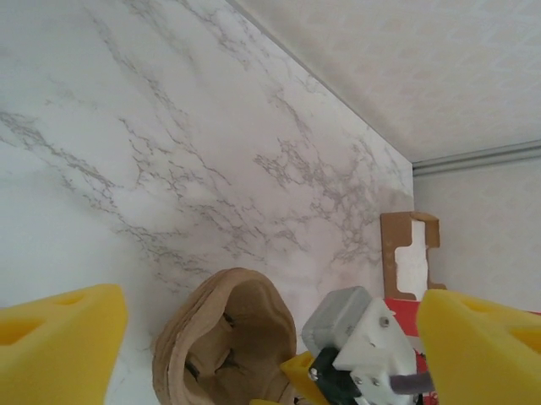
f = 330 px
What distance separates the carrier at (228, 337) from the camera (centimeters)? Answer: Roughly 27.3 centimeters
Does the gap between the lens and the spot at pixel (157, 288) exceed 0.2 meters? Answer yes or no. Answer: Yes
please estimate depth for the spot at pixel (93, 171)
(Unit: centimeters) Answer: Roughly 24.0 centimeters
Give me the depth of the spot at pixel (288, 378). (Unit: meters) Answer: Roughly 0.256 meters
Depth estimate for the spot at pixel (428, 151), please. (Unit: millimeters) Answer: Roughly 792 millimeters
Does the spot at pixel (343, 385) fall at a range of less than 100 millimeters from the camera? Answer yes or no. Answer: No
